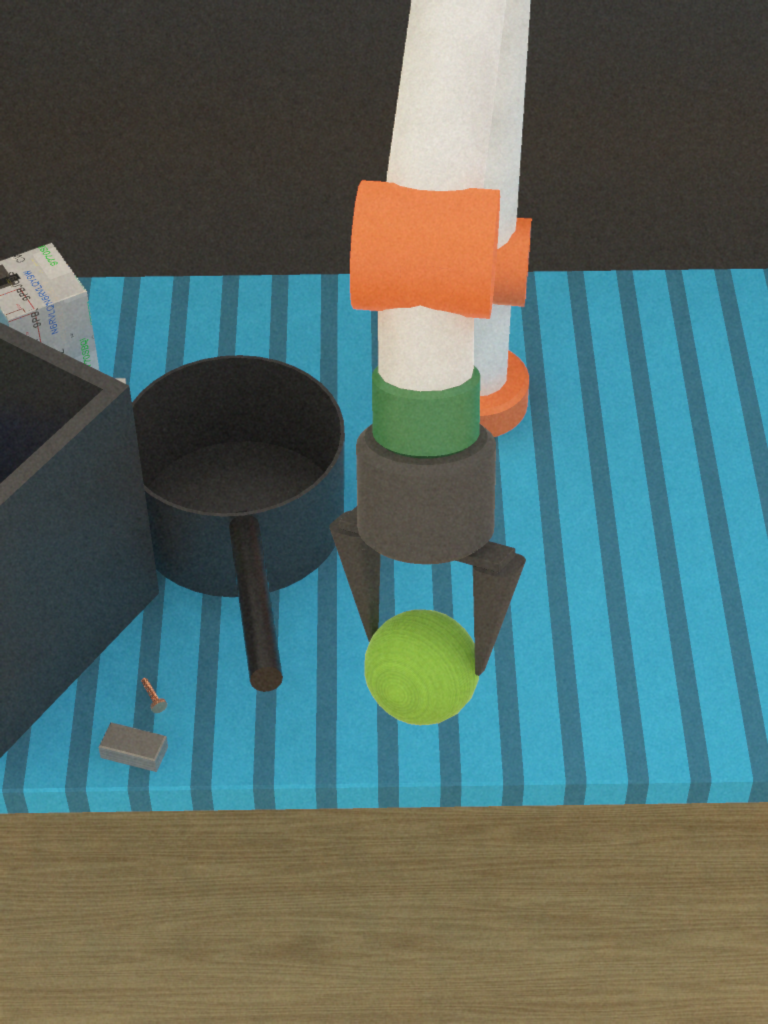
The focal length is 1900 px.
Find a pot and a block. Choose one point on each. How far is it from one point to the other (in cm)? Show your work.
Pot: at (233, 465), depth ≈ 153.4 cm
Block: at (133, 747), depth ≈ 133.5 cm
Difference across the image ≈ 21.0 cm
Depth difference = 153.4 - 133.5 = 19.9 cm
Straight-line distance = √(difference across the image² + depth difference²) = √(21.0² + 19.9²) = 28.9 cm
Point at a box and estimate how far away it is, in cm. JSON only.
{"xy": [47, 303], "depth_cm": 153.1}
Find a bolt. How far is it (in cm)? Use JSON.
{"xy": [157, 702], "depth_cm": 136.6}
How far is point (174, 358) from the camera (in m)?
1.624
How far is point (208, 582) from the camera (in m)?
1.436
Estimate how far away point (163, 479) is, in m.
1.524
